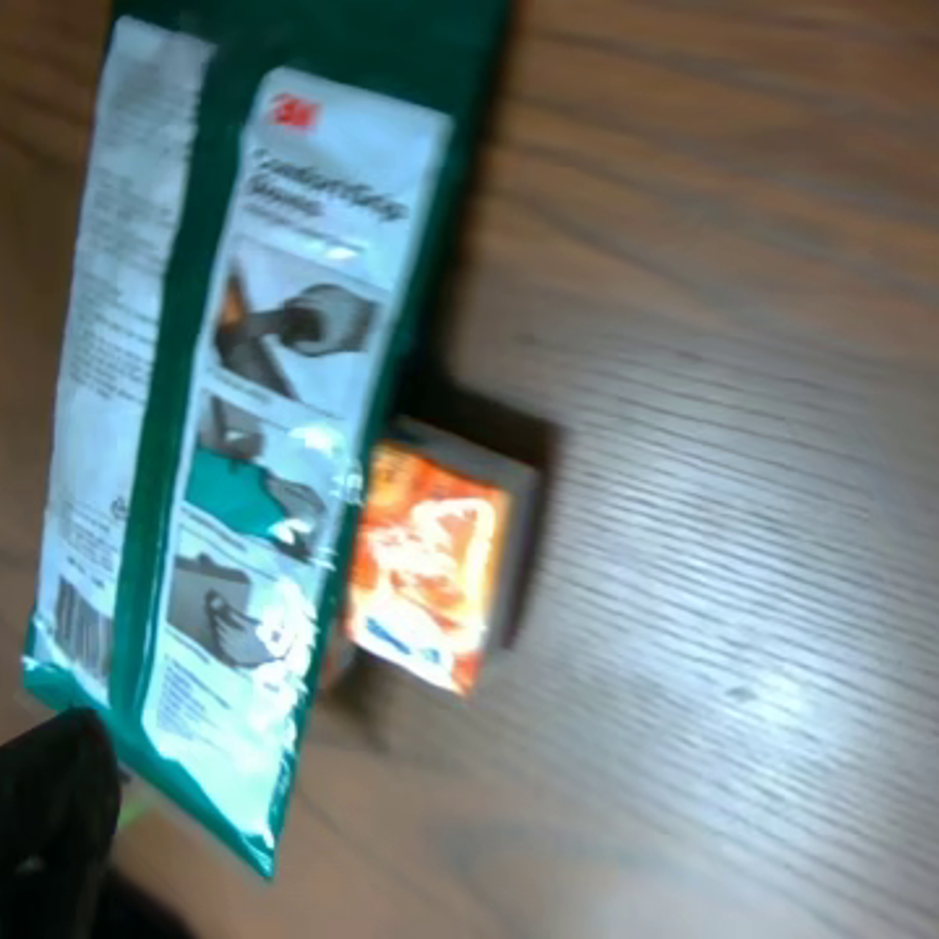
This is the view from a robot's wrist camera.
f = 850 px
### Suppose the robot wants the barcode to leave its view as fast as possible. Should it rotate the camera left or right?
right

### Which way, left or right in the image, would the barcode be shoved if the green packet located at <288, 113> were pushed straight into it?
left

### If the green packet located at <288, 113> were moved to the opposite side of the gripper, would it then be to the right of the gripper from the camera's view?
yes

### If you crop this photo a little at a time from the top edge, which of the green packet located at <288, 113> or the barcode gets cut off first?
the green packet

